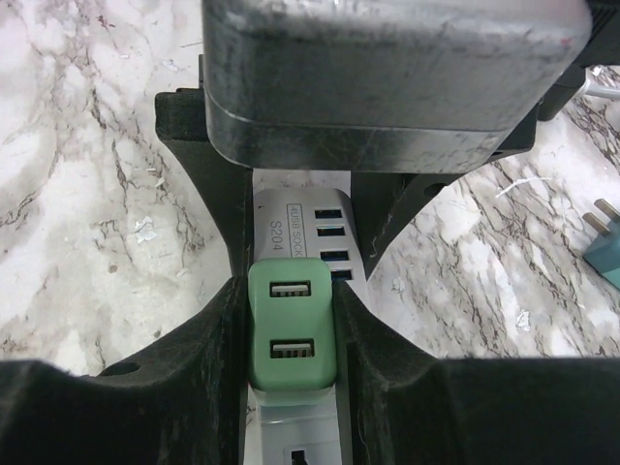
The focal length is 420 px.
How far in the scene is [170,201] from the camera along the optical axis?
0.23 metres

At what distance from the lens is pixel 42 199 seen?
22.7 cm

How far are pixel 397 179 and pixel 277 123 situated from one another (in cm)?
10.6

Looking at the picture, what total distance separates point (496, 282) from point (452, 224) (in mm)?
39

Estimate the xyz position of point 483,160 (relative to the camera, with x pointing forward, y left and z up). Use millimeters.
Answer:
(61, -25, 11)

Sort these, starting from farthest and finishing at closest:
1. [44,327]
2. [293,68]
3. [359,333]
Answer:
1. [44,327]
2. [359,333]
3. [293,68]

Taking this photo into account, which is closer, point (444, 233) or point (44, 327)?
point (44, 327)

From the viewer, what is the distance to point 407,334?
0.21 m

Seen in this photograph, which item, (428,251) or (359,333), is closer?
(359,333)

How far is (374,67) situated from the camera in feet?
0.14

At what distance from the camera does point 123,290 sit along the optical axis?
0.697 ft

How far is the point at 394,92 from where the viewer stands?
0.153 feet

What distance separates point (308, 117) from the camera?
4.8 centimetres

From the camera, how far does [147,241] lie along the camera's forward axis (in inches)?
8.77

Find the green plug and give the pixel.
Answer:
[292, 334]

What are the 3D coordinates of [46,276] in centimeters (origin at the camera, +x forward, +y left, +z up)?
(21.2, 13.5, -2.3)

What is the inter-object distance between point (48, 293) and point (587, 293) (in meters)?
0.29

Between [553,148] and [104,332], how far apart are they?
0.28m
